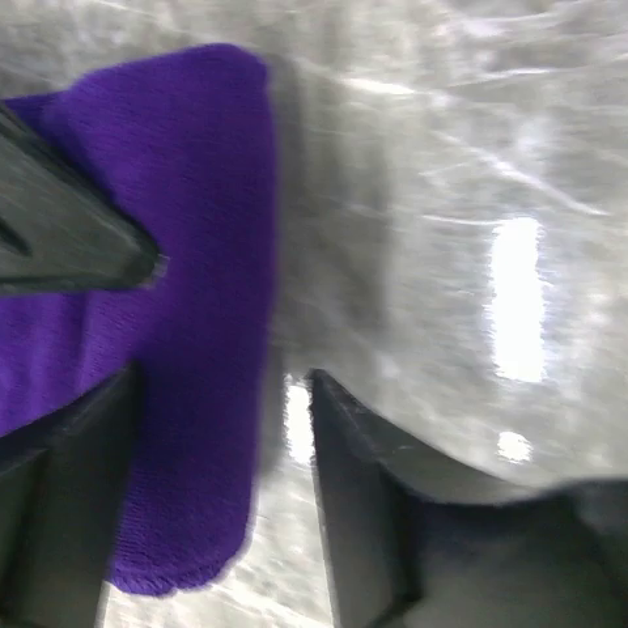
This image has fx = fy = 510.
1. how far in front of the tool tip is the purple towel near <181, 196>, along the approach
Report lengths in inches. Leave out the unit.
1.2
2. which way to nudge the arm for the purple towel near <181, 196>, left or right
left
